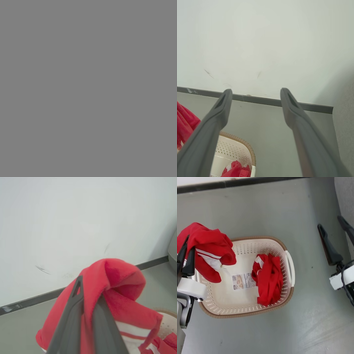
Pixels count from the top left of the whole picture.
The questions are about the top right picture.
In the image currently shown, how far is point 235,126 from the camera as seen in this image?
545mm

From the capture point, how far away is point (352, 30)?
12.96 inches

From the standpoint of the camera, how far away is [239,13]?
350 millimetres

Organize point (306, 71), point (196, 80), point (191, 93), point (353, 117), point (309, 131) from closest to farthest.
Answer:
1. point (309, 131)
2. point (353, 117)
3. point (306, 71)
4. point (196, 80)
5. point (191, 93)

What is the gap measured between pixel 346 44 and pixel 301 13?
0.504 ft

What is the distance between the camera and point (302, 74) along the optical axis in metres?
0.458

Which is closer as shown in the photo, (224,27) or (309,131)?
(309,131)

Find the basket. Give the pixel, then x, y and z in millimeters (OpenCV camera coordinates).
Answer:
(232, 147), at (-105, 191, 383)

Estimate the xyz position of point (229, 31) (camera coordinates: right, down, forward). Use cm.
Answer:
(-12.1, -19.5, 39.5)

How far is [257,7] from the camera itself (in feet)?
1.089

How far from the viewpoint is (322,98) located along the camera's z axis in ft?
1.697

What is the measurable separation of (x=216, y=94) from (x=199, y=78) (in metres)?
0.121

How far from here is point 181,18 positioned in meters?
0.392

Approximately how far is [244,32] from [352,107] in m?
0.365

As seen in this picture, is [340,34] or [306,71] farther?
[306,71]

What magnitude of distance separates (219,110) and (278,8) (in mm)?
343

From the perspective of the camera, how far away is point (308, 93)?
0.515 m

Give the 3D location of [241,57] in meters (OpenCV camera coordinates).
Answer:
(-0.092, -0.120, 0.459)
